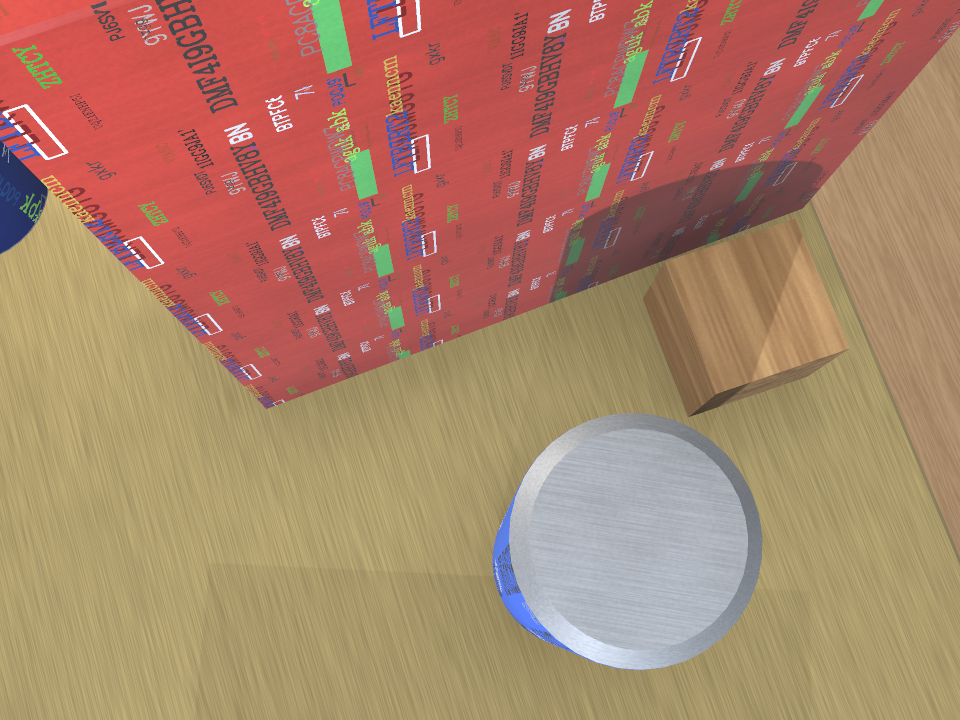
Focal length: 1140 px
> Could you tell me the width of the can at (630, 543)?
about 52 mm
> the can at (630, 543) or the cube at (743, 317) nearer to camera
the can
